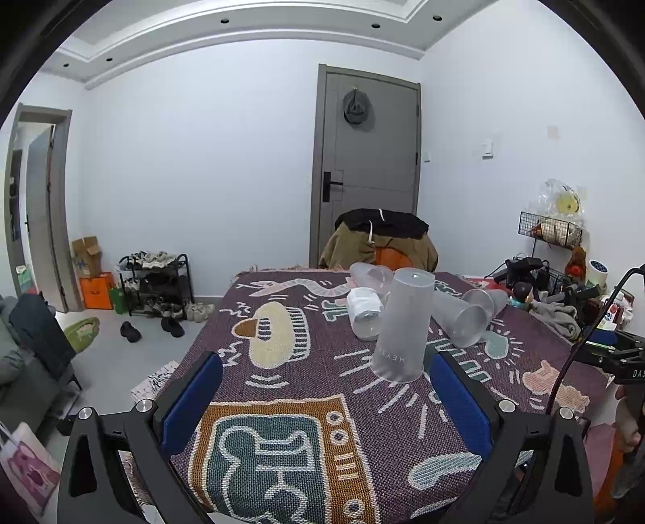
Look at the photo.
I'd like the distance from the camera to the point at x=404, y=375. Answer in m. 0.32 meters
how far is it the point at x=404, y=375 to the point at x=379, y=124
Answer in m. 1.95 meters
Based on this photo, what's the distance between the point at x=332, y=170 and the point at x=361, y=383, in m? 1.75 meters
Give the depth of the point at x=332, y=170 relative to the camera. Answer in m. 1.77 meters
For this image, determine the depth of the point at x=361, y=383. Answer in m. 0.32 meters
